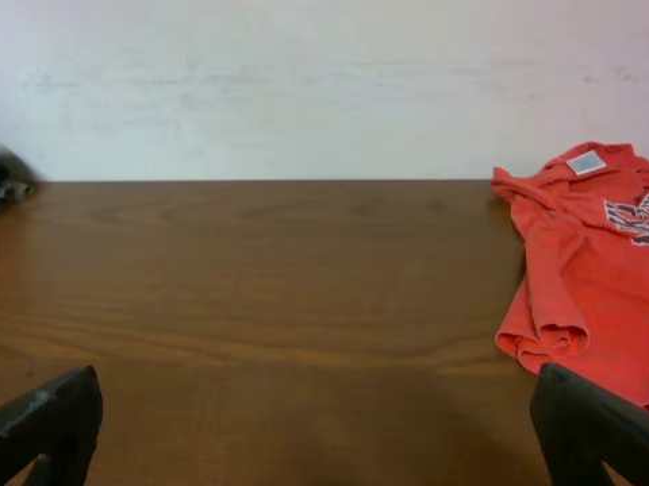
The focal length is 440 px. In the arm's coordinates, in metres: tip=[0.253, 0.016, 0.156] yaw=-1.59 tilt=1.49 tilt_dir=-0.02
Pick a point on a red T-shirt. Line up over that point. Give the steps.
Red T-shirt: pixel (632, 304)
Going straight down, the gripper lands: below the picture
Error right in the picture ≈ 0.248 m
Error up in the picture ≈ 0.220 m
Picture right, in the arm's axes = (cos(yaw), sin(yaw)) = (cos(-1.59), sin(-1.59)) = (-0.019, -1.000)
Picture up, in the arm's axes = (-sin(yaw), cos(yaw)) = (1.000, -0.019)
Move = error right × picture right + error up × picture up = 0.248 × (-0.019, -1.000) + 0.220 × (1.000, -0.019) = (0.215, -0.252) m
Goal = tip + move = (0.253, 0.016) + (0.215, -0.252) = (0.468, -0.236) m
Length of the move = √(0.215² + (-0.252)²) = 0.331 m
Lined up before the move (within 0.02 m)? 0.331 ≥ 0.02, so no
